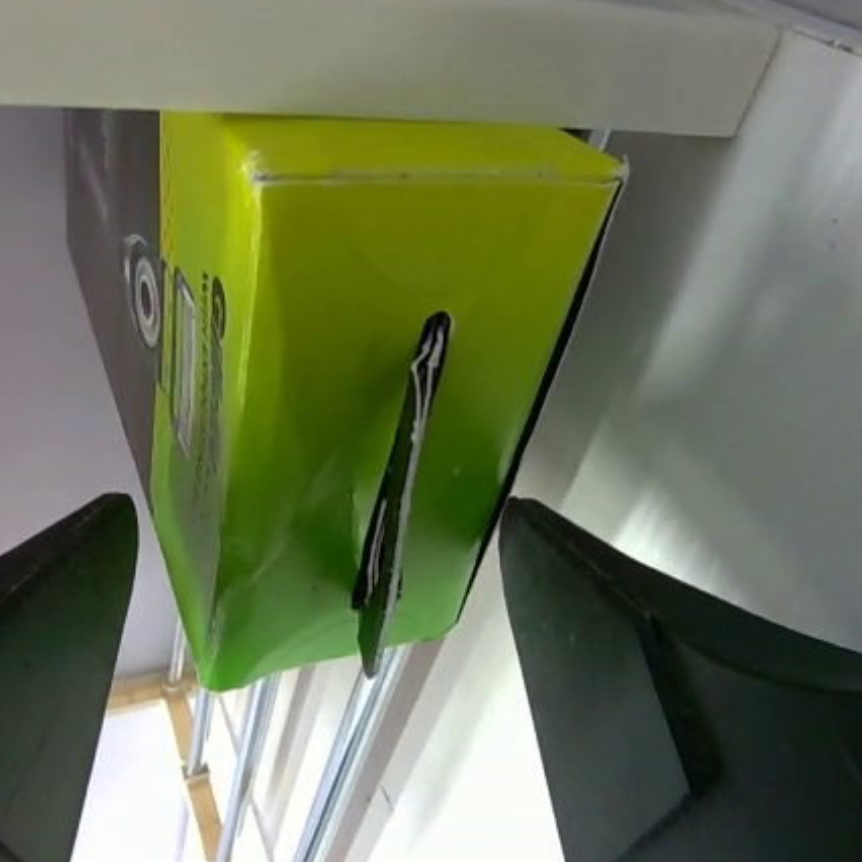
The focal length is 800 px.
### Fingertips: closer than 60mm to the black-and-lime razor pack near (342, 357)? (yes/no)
Yes

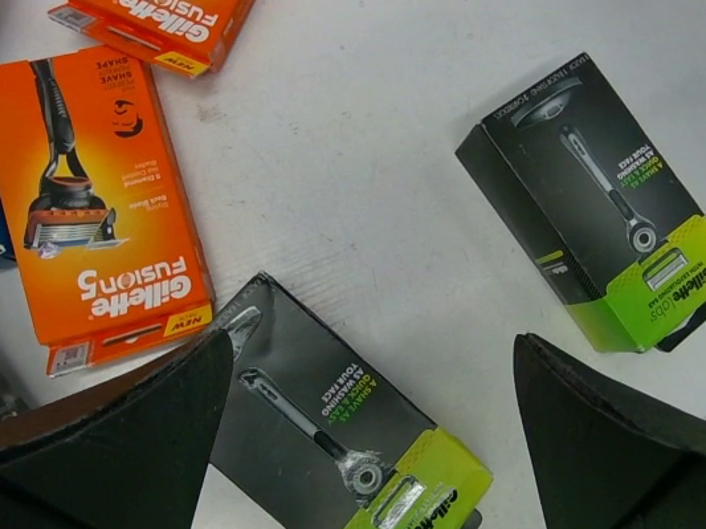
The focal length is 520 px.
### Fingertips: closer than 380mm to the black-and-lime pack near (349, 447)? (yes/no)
Yes

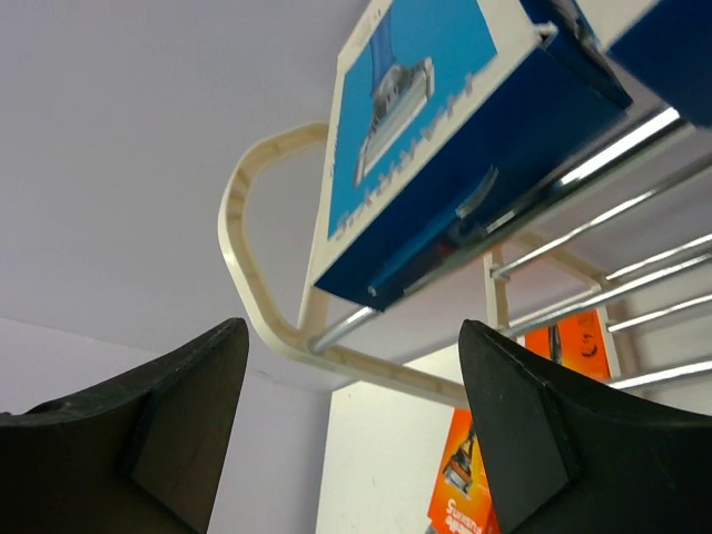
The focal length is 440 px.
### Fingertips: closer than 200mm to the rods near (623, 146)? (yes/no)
Yes

